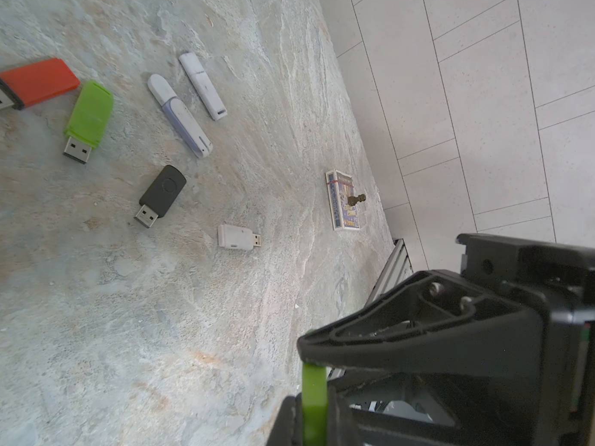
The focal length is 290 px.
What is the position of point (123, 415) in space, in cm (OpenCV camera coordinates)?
(-10.6, 11.1, 17.8)

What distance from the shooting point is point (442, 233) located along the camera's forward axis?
64.6 centimetres

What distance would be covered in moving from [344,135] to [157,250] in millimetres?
409

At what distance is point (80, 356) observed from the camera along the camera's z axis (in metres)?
0.170

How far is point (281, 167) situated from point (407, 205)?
0.409 metres

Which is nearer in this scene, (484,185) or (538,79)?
(538,79)

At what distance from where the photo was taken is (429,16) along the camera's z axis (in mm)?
532

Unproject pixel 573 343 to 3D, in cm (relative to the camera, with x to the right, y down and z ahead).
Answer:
(9.5, 3.9, 8.9)

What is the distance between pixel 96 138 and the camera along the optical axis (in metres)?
0.199

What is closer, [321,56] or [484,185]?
[321,56]

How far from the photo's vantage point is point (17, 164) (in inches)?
6.72

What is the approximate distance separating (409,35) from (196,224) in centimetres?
54.1

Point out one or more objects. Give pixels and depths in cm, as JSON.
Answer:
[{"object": "green usb drive", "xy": [314, 423], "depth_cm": 7.7}, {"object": "red usb drive", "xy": [29, 83], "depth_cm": 17.9}, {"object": "marble table", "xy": [96, 330], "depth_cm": 17.9}]

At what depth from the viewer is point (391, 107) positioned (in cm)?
60.8

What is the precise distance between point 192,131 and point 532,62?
22.49 inches

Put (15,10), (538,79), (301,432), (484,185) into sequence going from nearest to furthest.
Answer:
(301,432), (15,10), (538,79), (484,185)

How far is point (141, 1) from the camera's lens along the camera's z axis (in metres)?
0.258

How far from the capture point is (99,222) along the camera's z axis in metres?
0.195
